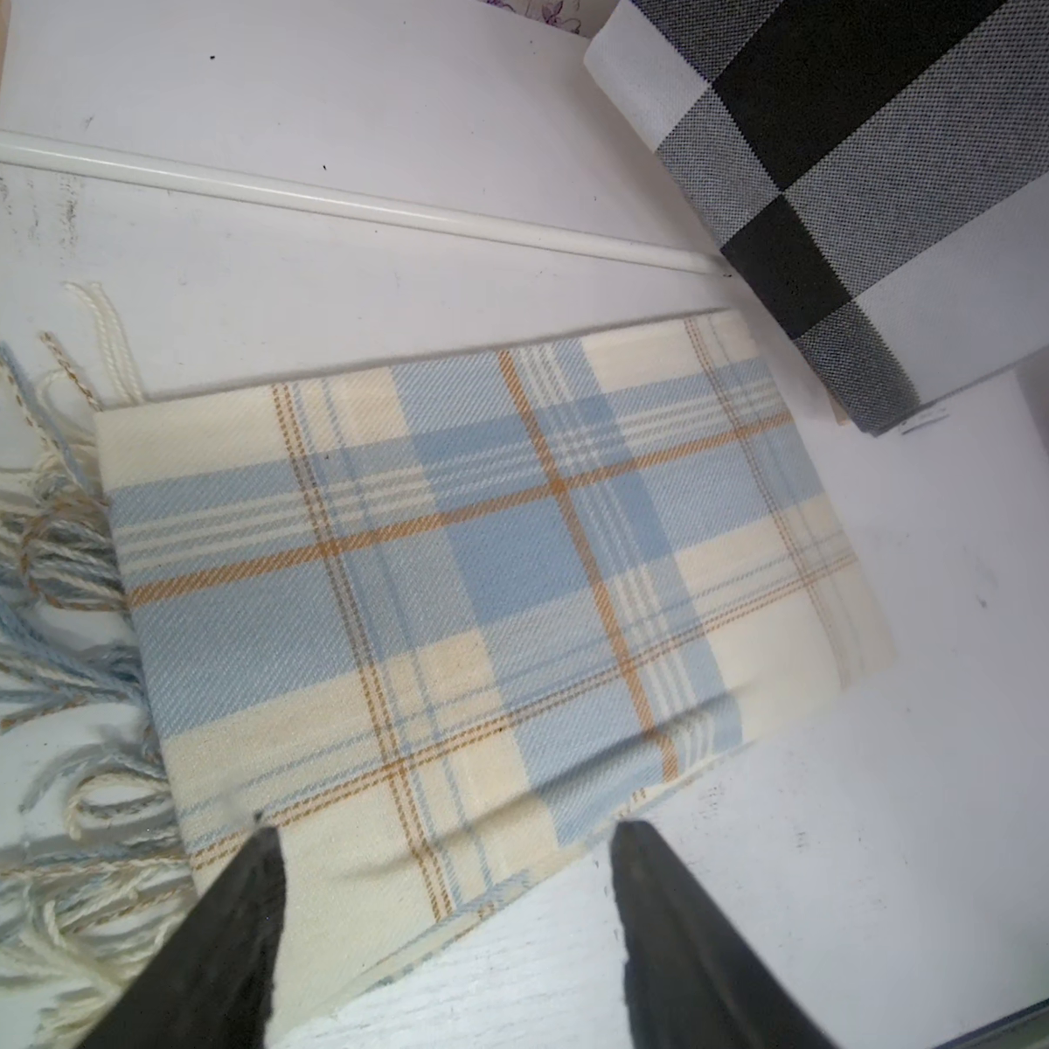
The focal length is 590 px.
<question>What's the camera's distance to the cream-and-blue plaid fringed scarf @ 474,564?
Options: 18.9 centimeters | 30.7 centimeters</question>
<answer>30.7 centimeters</answer>
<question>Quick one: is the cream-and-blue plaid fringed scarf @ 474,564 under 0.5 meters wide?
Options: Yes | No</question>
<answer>Yes</answer>
